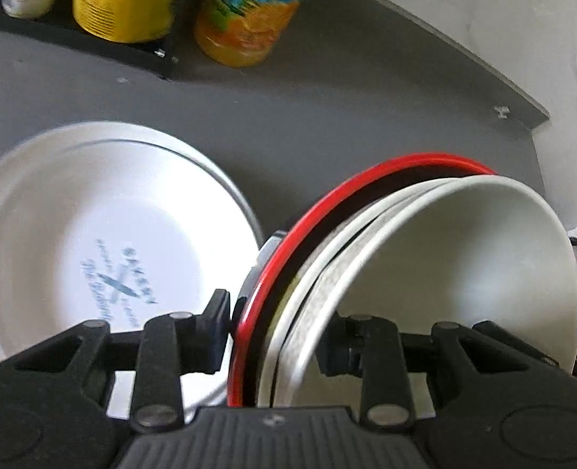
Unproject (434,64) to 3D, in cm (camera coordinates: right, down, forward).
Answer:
(21.5, -24.3, 50.9)

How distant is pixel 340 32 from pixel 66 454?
49.8cm

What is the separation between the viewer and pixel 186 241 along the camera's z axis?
0.917 feet

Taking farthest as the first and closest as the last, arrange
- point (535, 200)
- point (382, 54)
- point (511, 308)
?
1. point (382, 54)
2. point (511, 308)
3. point (535, 200)

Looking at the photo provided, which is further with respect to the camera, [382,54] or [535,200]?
[382,54]

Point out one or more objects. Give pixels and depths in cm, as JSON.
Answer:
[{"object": "black rack", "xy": [26, 26], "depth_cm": 26.0}, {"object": "white bowl", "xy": [463, 271], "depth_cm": 18.8}, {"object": "table", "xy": [330, 100], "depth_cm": 39.9}]

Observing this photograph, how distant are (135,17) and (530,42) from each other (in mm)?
526

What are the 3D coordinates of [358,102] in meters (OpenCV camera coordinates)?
(0.079, -0.146, 0.418)

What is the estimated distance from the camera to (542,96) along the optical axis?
0.542 m

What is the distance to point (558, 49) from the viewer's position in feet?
1.458

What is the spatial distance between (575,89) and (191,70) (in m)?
0.611

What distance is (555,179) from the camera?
30.24 inches

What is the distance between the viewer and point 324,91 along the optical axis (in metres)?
0.399

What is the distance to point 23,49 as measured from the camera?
0.267 metres

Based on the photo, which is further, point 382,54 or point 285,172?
point 382,54

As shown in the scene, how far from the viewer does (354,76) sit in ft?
1.405

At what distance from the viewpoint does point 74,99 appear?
280mm

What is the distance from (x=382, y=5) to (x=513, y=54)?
0.738ft
